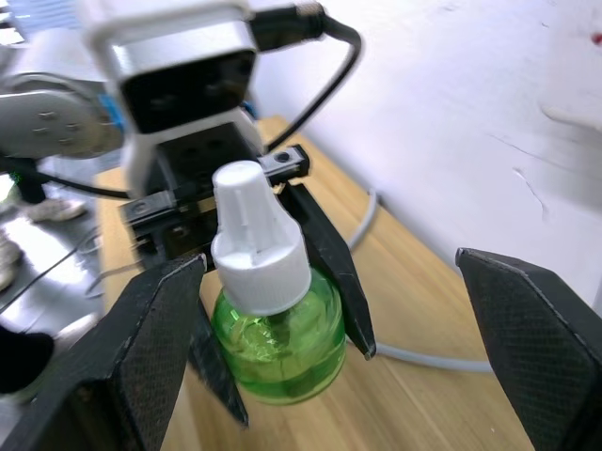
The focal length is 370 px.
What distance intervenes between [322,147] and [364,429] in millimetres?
382

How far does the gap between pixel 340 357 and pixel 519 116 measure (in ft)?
0.616

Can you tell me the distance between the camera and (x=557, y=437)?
2.51 inches

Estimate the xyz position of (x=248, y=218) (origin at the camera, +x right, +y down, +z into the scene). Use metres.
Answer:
(-0.013, -0.002, 0.093)

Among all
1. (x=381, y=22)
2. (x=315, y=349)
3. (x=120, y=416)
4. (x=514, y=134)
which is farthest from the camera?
(x=381, y=22)

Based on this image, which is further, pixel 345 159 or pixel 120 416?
pixel 345 159

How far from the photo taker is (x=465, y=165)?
27.9 centimetres

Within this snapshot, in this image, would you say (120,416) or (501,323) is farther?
(501,323)

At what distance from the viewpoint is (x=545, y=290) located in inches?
2.77

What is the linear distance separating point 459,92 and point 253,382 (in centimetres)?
24.0

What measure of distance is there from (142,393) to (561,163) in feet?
0.768

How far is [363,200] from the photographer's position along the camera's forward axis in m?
0.407

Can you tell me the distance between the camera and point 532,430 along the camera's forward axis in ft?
0.229

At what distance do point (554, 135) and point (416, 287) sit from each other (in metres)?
0.154

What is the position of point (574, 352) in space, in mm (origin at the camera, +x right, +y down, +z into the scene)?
(45, 21, 60)

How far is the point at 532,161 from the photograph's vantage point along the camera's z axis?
0.729 feet

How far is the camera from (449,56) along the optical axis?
0.833 ft

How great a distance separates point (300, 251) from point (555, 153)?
0.605 feet

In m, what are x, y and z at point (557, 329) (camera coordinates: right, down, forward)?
(0.045, 0.018, 0.064)

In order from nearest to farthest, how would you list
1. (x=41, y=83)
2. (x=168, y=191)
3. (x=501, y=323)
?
(x=501, y=323), (x=168, y=191), (x=41, y=83)

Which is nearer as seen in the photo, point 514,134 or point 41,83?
point 41,83

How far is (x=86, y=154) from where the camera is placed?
0.695 feet

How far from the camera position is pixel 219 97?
0.134 meters
